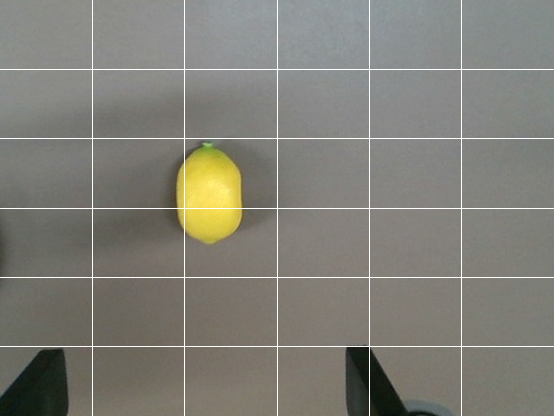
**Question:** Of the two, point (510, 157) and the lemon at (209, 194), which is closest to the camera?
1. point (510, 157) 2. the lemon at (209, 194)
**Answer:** 2

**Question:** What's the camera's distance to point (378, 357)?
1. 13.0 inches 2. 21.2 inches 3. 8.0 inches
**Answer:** 2

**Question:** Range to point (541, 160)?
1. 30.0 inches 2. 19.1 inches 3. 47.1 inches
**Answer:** 2

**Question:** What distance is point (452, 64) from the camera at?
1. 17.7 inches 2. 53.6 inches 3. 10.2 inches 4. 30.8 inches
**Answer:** 1

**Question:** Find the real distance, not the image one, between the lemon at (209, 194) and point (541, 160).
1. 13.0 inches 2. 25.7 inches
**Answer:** 1

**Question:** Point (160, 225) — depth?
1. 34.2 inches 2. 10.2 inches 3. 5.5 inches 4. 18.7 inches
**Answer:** 4

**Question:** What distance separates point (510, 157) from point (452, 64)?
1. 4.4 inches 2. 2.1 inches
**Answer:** 1

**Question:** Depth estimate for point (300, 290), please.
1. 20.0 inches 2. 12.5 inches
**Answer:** 1

